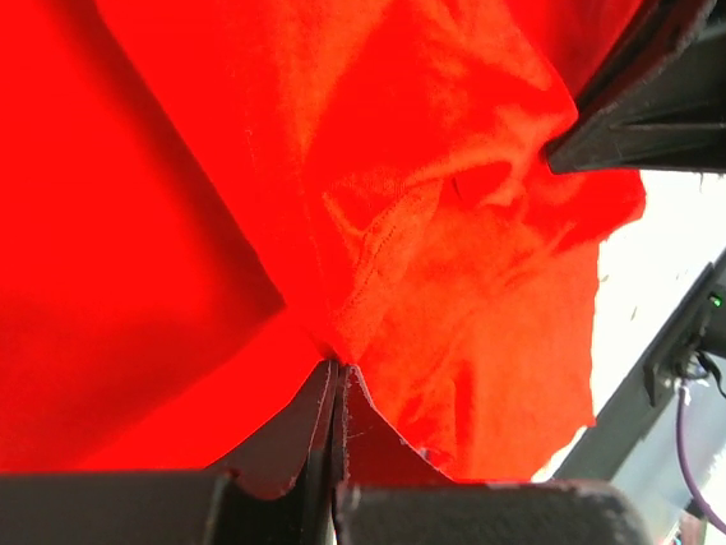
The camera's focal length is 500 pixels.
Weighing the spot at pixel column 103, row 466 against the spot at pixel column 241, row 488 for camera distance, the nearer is the spot at pixel column 241, row 488.
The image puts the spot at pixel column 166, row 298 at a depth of 0.144 meters.
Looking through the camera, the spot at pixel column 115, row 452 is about 0.149 meters away.
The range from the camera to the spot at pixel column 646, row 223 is 0.353 meters.
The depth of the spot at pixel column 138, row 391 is 0.147 meters.
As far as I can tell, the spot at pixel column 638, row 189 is 0.281 meters from the camera.
